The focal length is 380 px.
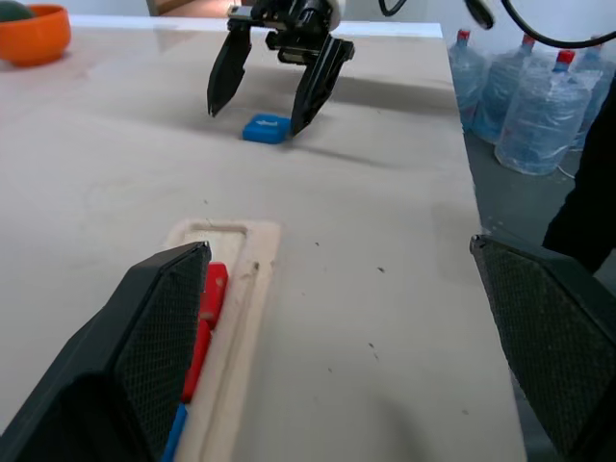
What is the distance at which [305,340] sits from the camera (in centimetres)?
15.6

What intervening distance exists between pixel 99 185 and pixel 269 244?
130 mm

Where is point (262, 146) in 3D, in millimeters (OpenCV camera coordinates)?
(-34, -62, 281)

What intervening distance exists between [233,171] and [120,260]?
3.75 inches

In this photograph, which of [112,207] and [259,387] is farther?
[112,207]

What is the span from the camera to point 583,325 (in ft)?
0.204

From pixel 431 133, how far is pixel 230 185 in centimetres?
16.6

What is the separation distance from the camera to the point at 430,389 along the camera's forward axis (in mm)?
138

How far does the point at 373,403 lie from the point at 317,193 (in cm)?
13.3

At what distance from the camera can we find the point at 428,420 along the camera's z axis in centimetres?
13.0

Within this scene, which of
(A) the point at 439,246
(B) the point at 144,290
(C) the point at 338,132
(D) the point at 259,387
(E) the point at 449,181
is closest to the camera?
(B) the point at 144,290

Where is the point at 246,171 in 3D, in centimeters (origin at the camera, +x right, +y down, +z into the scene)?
(-4.1, -3.9, 25.6)

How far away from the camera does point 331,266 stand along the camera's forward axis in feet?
0.618

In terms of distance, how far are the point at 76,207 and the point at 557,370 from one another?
0.808 ft

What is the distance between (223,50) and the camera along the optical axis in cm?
29.9

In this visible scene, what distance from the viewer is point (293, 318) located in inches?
6.48

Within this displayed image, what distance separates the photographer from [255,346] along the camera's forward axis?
151 millimetres

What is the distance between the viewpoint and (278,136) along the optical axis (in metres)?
0.280

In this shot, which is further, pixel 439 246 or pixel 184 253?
pixel 439 246

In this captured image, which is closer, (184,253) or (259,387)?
(184,253)

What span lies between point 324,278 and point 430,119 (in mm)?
204

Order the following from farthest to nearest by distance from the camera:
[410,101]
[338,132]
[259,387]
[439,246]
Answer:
[410,101], [338,132], [439,246], [259,387]

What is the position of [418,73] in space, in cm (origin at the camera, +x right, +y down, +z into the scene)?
(12.0, -17.1, 41.1)
